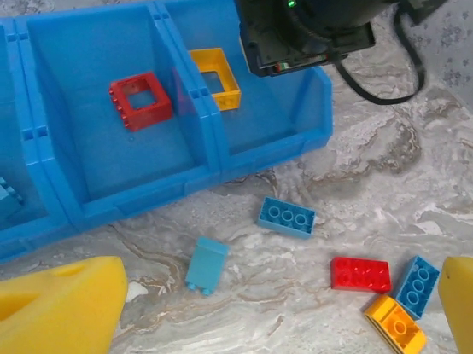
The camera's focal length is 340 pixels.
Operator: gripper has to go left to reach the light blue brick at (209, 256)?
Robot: Yes
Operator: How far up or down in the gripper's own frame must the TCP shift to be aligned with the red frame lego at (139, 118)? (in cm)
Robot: 7.7 centimetres down
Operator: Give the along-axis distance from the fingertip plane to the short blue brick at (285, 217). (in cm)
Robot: 25.6 centimetres
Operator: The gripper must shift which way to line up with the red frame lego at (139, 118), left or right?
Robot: Left
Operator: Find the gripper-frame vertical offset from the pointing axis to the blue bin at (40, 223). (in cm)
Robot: 12.1 centimetres down
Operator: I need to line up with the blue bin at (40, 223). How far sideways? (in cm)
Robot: 22.1 centimetres left
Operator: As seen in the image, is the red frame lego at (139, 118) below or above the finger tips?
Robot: Above
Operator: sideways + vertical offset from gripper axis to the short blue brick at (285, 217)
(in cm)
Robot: 0.5 centimetres right, 17.3 centimetres down
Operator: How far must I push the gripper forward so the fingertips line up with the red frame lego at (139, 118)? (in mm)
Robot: 333 millimetres
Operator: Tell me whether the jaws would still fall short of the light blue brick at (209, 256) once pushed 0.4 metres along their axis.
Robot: No
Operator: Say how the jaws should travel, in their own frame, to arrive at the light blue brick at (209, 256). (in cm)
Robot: 7.0 centimetres left, 16.5 centimetres down, 18.2 centimetres forward
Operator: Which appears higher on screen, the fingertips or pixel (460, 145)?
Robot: Pixel (460, 145)
